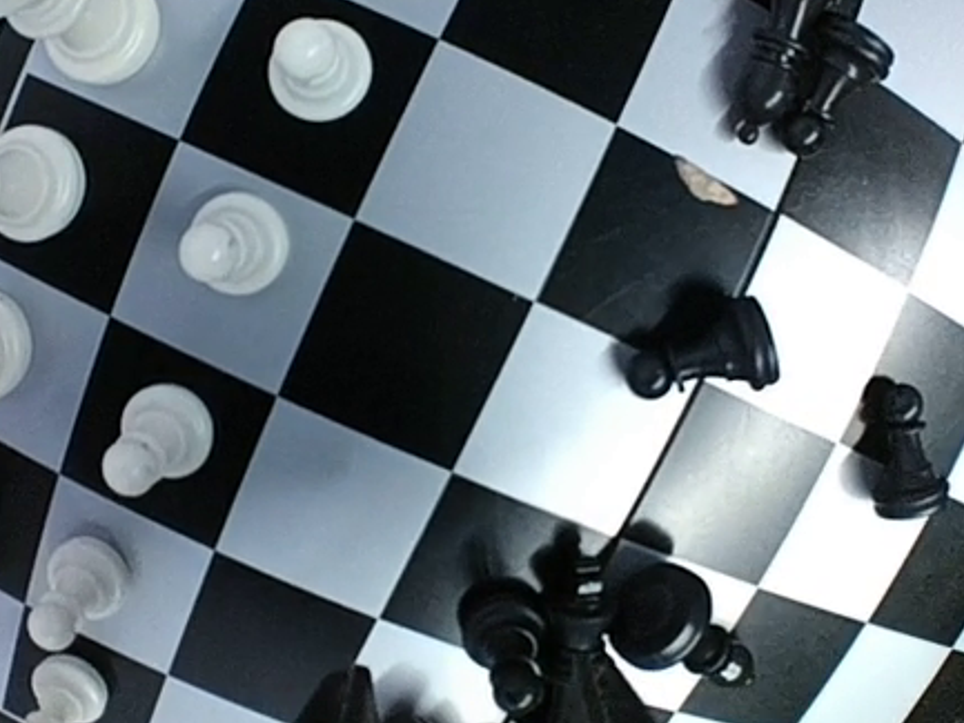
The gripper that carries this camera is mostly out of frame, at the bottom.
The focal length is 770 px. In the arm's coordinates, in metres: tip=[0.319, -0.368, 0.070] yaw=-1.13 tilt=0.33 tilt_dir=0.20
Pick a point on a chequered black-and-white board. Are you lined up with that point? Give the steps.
Chequered black-and-white board: pixel (421, 403)
Where the gripper would land: (455, 582)
Gap right in the image ≈ -0.006 m
Gap up in the image ≈ 0.033 m
Image right, in the arm's axes = (cos(yaw), sin(yaw)) = (cos(-1.13), sin(-1.13)) = (0.427, -0.904)
Image up, in the arm's axes = (-sin(yaw), cos(yaw)) = (0.904, 0.427)
Move = gap right * image right + gap up * image up = -0.006 * (0.427, -0.904) + 0.033 * (0.904, 0.427) = (0.027, 0.020) m
Target = tip + move = (0.319, -0.368) + (0.027, 0.020) = (0.346, -0.348) m
Length of the move = sqrt(0.027^2 + 0.020^2) = 0.034 m
Lined up (within 0.02 m)? 0.034 >= 0.02, so no
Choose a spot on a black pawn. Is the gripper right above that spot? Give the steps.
Black pawn: pixel (733, 348)
Where the gripper would land: (455, 582)
Gap right in the image ≈ 0.042 m
Gap up in the image ≈ 0.043 m
Image right, in the arm's axes = (cos(yaw), sin(yaw)) = (cos(-1.13), sin(-1.13)) = (0.427, -0.904)
Image up, in the arm's axes = (-sin(yaw), cos(yaw)) = (0.904, 0.427)
Move = gap right * image right + gap up * image up = 0.042 * (0.427, -0.904) + 0.043 * (0.904, 0.427) = (0.057, -0.020) m
Target = tip + move = (0.319, -0.368) + (0.057, -0.020) = (0.376, -0.388) m
Length of the move = sqrt(0.057^2 + (-0.020)^2) = 0.060 m
Lined up (within 0.02 m)? 0.060 >= 0.02, so no
